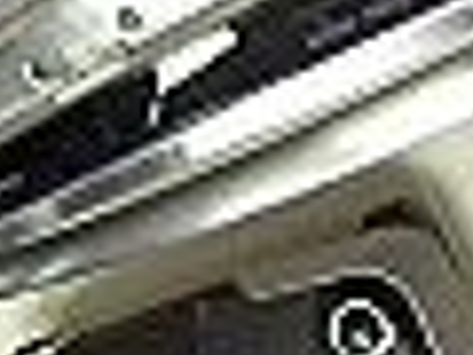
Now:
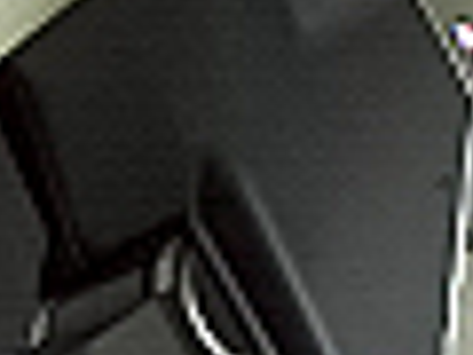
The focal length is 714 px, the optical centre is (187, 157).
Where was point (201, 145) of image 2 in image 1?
out of view
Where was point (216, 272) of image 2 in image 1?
out of view
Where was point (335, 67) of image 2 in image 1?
out of view
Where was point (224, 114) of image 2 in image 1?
out of view
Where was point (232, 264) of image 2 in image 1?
out of view
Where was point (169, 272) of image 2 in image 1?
out of view
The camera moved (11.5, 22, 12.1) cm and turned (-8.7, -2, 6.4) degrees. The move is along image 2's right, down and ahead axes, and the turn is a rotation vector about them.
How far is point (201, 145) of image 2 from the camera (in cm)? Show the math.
In image 1: out of view, so can't triangulate
Estimated depth ~ 59.9 cm
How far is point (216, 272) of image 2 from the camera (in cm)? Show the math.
In image 1: out of view, so can't triangulate
Estimated depth ~ 56.0 cm
